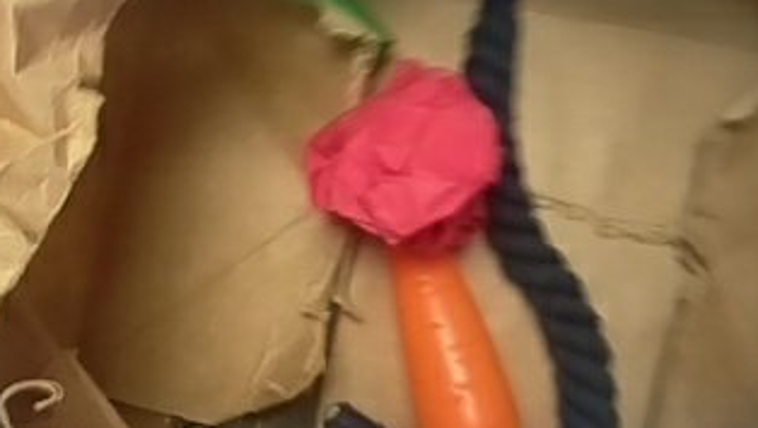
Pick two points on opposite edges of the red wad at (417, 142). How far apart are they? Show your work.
True size: about 4.8 cm
Opposite edges: (369, 233), (455, 73)
Size in the image = sqrt((455 - 369)^2 + (233 - 73)^2) = 182 px
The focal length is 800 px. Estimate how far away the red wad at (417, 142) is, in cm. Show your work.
Distance from the camera = focal length * true size / size in the image = 800 * 4.8 / 182 = 21.1 cm
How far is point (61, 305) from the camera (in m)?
0.251
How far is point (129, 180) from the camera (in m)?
0.265
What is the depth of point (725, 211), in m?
0.240
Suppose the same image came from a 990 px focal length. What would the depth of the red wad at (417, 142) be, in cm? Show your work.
Distance from the camera = focal length * true size / size in the image = 990 * 4.8 / 182 = 26.1 cm
